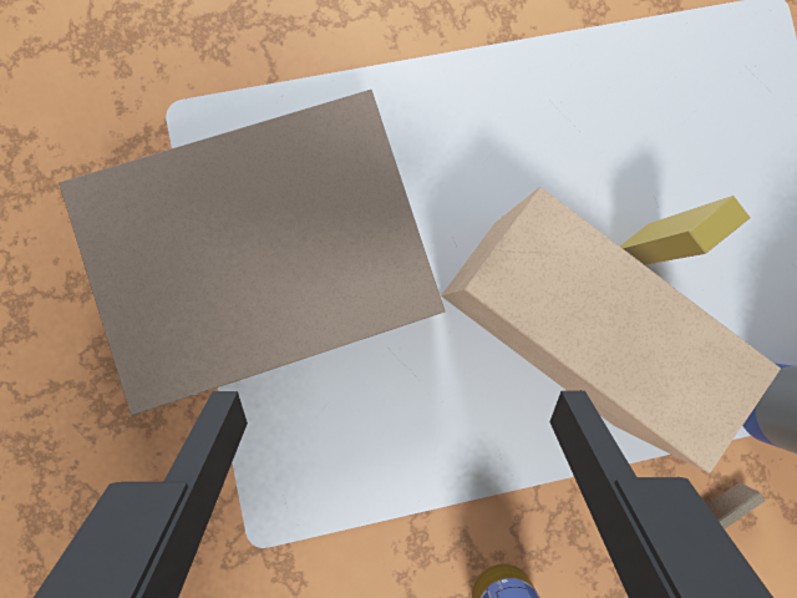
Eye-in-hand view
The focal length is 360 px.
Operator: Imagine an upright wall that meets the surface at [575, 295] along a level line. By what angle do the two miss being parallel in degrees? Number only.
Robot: 90
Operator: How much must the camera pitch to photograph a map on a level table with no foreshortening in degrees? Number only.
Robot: 3
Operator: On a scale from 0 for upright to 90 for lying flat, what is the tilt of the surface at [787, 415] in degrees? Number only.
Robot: 0
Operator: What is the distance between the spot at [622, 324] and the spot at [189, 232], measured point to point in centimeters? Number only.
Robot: 25
